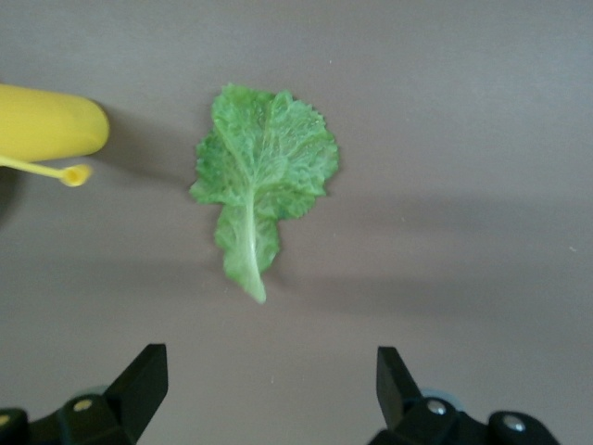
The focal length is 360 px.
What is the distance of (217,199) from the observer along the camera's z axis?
301 millimetres

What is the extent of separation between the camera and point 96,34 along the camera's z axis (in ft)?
0.926

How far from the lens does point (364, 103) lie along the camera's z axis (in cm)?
29.5

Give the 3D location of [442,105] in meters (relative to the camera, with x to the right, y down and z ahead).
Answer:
(0.119, -0.098, 0.295)

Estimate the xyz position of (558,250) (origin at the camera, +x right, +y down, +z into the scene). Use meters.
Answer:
(0.240, 0.025, 0.328)

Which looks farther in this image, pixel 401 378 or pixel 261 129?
pixel 261 129

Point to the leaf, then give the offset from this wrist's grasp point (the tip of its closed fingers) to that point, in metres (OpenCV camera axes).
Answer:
(263,176), offset (-0.018, -0.099, 0.130)

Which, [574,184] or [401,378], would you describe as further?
[574,184]

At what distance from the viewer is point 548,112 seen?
11.66 inches

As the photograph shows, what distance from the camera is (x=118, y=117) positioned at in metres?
0.299

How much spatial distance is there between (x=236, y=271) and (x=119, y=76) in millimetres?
186

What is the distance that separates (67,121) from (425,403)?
0.273 meters

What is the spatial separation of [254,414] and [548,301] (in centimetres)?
31.8

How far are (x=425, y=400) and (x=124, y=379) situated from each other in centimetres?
9.9

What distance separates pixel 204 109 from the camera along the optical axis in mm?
298

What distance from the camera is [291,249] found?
1.083 ft

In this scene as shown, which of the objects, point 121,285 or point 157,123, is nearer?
point 157,123

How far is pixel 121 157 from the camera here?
30.8cm
